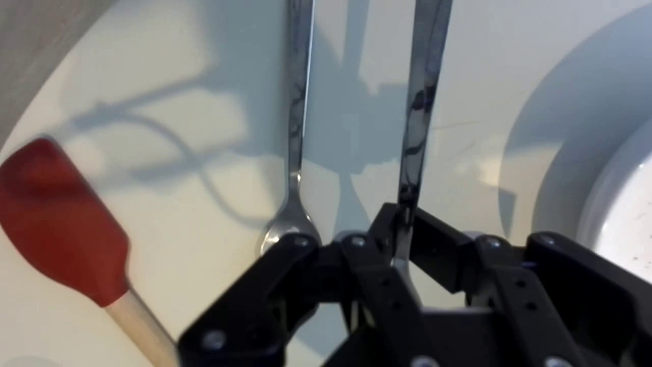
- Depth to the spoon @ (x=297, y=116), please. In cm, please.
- 20.8 cm.
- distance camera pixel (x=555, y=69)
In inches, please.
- 7.5 in.
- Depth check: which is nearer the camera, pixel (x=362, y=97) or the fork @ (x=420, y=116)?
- The fork @ (x=420, y=116).
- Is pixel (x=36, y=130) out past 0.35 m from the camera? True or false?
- False.
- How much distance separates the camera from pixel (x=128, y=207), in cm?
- 23.8 cm.
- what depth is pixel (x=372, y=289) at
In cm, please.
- 9.6 cm.
